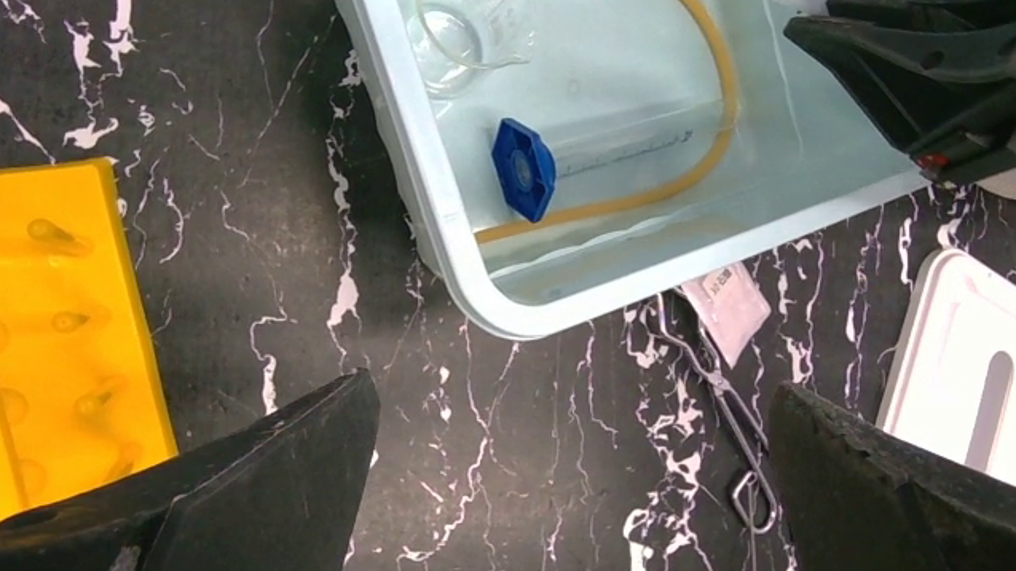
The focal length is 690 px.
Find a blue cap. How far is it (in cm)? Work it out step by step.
Pixel: (522, 155)
Edges: (511, 118), (540, 218)
Size in pixels = sqrt((540 - 511)^2 + (218 - 118)^2) = 104 px
Real size: about 5.5 cm
Depth = focal length * real size / size in pixels = 690 * 5.5 / 104 = 36.5 cm
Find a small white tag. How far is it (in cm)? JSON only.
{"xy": [723, 294], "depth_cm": 45.8}
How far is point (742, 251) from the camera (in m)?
0.30
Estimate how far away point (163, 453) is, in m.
0.32
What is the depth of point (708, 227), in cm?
34.9
